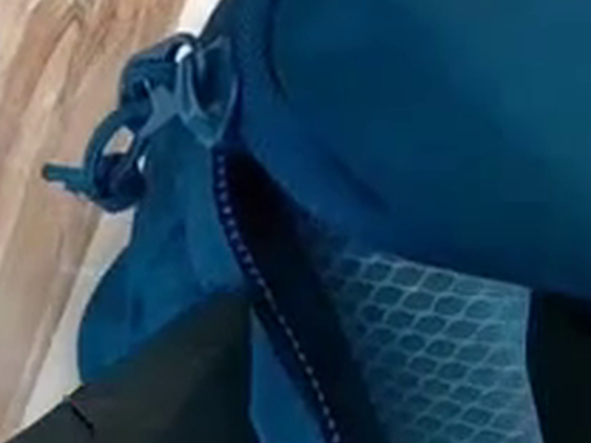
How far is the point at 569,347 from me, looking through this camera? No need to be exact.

~92 mm

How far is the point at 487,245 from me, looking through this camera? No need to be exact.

~103 mm

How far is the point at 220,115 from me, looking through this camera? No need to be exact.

~115 mm

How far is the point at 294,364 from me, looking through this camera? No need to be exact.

~116 mm

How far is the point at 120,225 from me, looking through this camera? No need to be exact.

~203 mm

